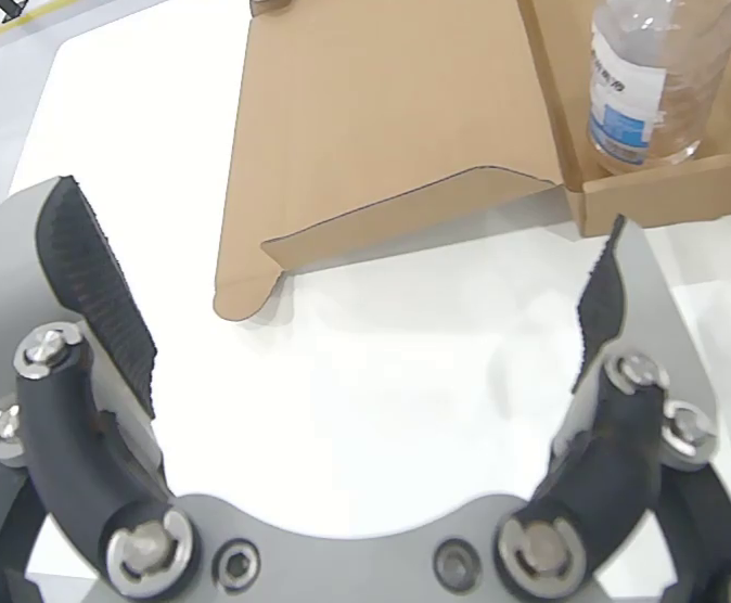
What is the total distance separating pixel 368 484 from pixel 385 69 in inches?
11.54

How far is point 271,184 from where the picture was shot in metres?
0.422

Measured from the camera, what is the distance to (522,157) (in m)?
0.295

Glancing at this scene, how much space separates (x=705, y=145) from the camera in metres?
0.317

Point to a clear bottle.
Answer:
[663,45]

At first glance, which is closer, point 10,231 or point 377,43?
point 10,231

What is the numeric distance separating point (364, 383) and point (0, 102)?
256.5cm

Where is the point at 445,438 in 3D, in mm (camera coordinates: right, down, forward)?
(48, 81, 332)

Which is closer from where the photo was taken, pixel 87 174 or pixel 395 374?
pixel 395 374

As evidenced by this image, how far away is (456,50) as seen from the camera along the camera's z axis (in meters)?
0.345

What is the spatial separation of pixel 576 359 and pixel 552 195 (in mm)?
109

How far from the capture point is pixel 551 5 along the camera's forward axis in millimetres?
388

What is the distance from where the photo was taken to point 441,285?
35.9 cm

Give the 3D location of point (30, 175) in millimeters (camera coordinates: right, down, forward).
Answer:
(-382, -140, 566)

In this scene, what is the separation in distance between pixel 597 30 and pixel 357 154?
0.187m

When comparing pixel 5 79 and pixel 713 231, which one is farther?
pixel 5 79

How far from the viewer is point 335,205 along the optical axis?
1.234 feet

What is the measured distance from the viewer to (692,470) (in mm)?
87
